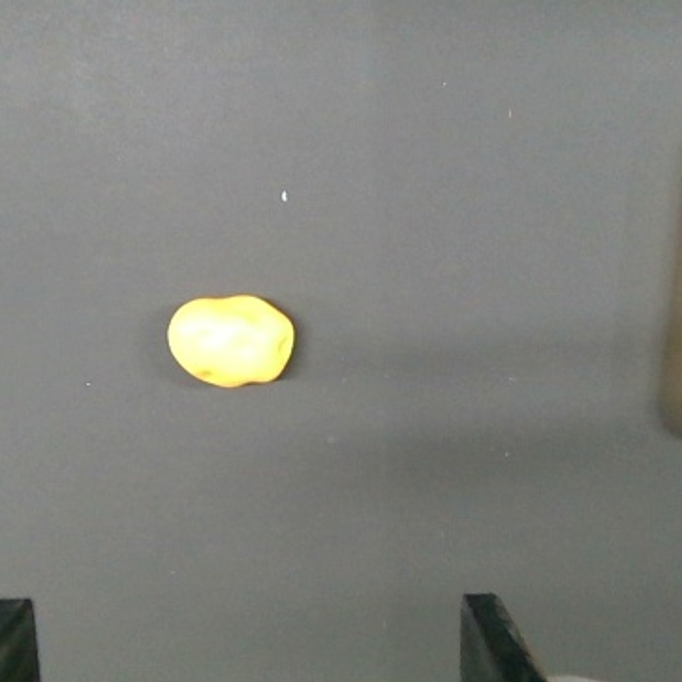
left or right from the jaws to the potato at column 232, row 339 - Left
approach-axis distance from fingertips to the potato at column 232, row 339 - 37 cm
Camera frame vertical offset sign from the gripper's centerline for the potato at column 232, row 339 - Up
